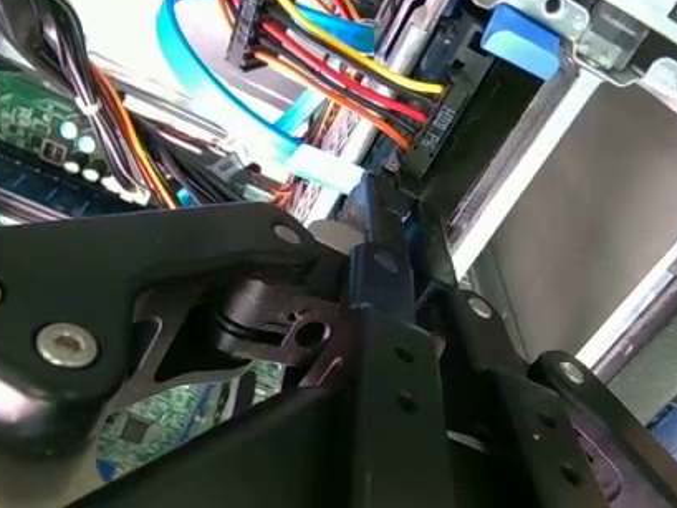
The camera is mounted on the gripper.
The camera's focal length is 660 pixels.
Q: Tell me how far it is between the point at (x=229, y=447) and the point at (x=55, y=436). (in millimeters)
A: 19 mm
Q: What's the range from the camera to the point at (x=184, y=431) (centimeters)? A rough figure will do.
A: 39 cm
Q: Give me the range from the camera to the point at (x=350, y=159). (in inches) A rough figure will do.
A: 7 in
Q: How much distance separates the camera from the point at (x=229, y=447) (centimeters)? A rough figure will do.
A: 8 cm
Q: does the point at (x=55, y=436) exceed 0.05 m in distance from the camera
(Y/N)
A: Y
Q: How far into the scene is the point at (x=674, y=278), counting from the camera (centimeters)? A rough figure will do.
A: 16 cm
